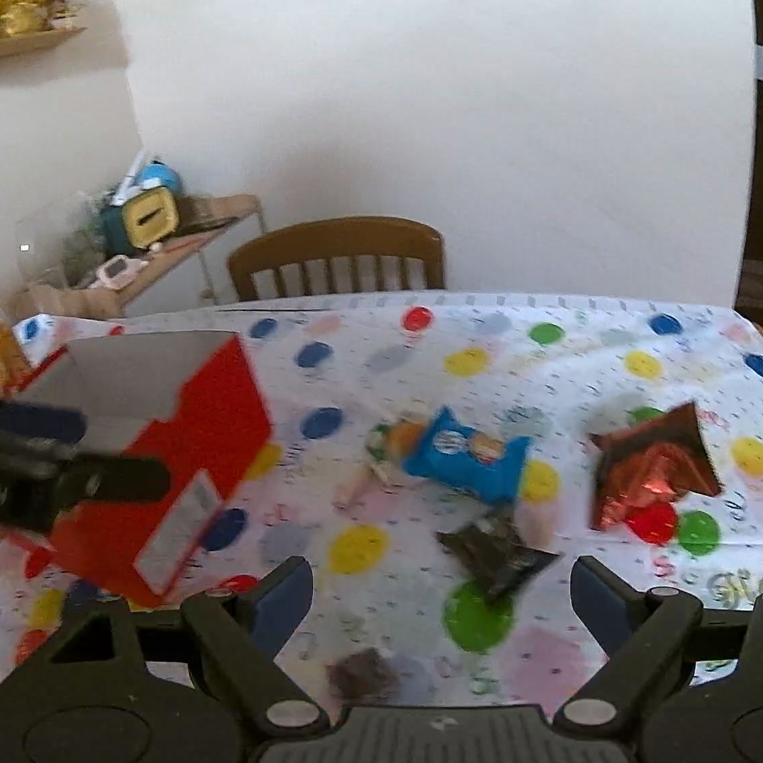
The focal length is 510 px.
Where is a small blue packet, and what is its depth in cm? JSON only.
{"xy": [456, 455], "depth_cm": 35.0}
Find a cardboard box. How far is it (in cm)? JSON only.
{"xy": [178, 397], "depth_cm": 32.2}
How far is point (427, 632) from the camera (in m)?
0.283
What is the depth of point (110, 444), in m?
0.461
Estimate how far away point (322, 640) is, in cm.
28.4
